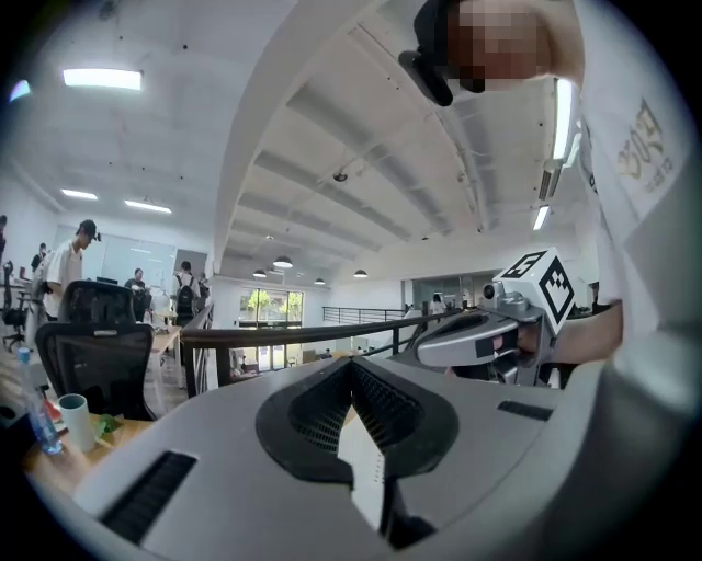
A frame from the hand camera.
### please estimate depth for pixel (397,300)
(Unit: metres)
Around 6.436 metres.

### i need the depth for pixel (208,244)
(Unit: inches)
Around 146.9 inches.

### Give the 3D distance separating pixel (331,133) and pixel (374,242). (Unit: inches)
Around 191.4 inches.

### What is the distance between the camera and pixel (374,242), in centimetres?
Around 655.2 centimetres.

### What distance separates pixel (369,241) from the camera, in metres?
Around 6.310 metres.

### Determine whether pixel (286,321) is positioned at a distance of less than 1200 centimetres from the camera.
Yes.

